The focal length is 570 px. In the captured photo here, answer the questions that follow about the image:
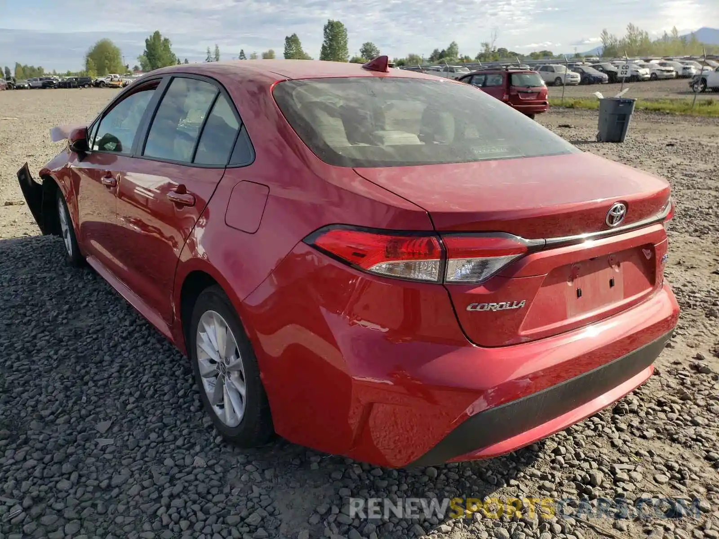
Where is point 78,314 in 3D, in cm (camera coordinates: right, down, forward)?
(-200, 32, 406)

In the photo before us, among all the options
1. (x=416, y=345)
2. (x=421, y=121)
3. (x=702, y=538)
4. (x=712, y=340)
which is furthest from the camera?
(x=712, y=340)

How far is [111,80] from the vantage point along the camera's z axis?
6869 cm

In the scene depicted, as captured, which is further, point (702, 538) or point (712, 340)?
point (712, 340)

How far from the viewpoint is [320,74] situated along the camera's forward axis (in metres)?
2.78

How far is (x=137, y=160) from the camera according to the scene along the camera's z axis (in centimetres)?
326

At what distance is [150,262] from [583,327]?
2208mm

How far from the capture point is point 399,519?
222cm

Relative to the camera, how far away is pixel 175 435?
2.72 m

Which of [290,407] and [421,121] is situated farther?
[421,121]

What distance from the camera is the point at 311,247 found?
76.2 inches

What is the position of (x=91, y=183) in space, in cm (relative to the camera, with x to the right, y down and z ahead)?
(-182, -59, 389)

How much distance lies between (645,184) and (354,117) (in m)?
1.21

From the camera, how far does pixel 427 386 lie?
70.4 inches

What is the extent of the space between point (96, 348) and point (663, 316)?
3.15 meters

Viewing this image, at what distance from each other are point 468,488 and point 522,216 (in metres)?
1.24

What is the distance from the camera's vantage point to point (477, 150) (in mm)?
2445

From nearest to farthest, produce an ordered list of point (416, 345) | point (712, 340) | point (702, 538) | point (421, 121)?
point (416, 345) → point (702, 538) → point (421, 121) → point (712, 340)

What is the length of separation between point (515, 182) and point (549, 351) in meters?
0.61

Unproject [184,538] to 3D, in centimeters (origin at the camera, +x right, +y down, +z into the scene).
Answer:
(-65, 99, 211)

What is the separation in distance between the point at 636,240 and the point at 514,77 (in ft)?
59.3

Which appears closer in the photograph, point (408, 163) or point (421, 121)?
point (408, 163)

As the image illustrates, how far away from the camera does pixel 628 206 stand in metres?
2.05
